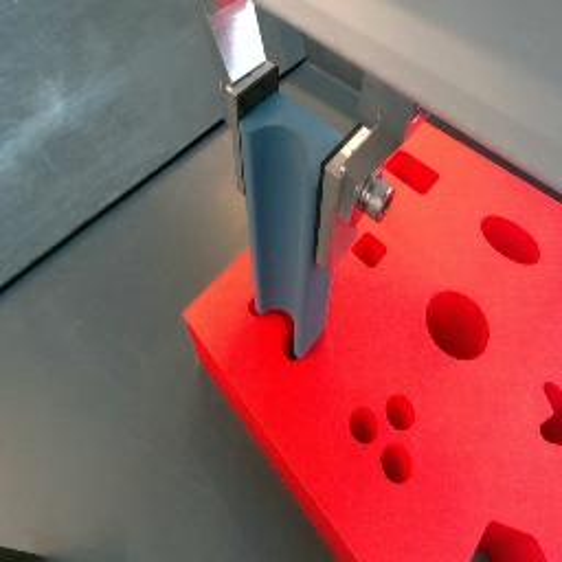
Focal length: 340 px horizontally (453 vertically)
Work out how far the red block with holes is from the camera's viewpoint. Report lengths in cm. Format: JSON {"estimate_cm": 17.6}
